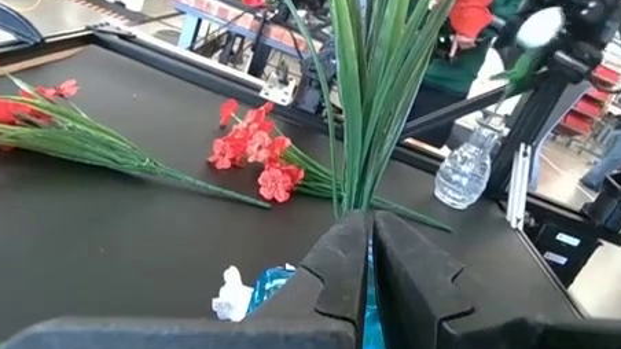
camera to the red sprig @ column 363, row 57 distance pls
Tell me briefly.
Somewhere near 14.1 cm.

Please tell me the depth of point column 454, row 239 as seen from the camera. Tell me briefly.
It's 57.8 cm away.

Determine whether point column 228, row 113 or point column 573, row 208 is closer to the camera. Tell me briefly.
It's point column 228, row 113.

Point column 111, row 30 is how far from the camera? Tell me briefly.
The depth is 78.1 cm.

